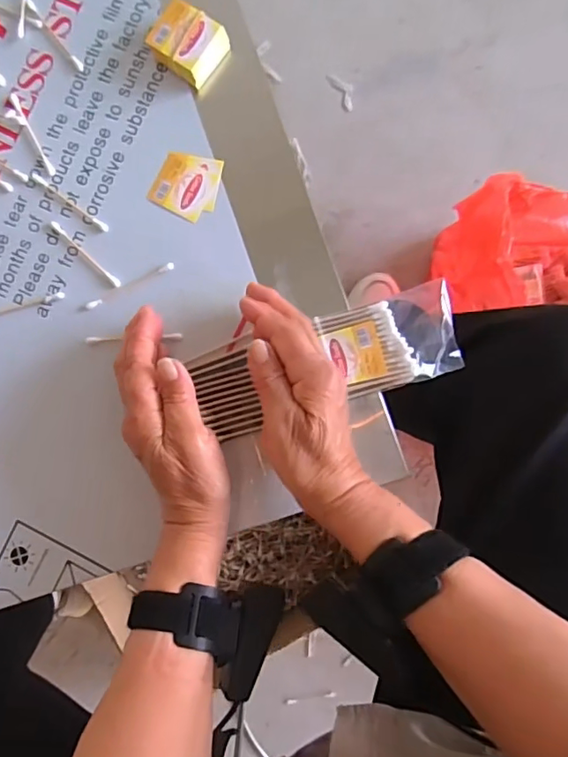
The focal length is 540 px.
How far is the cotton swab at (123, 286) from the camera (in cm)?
41.0
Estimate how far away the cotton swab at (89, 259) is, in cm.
41.4
